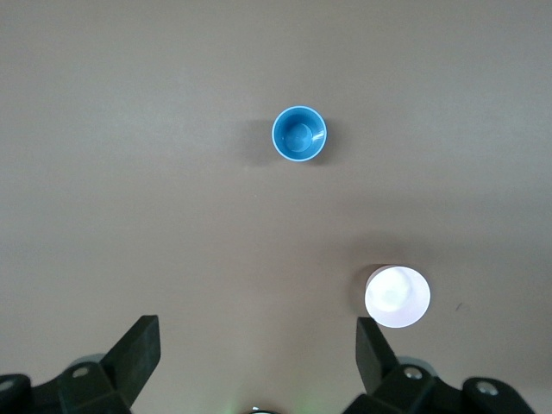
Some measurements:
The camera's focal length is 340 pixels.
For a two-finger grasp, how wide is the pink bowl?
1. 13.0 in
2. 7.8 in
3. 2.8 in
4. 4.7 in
4

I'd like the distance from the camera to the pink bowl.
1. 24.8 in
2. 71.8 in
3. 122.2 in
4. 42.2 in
1

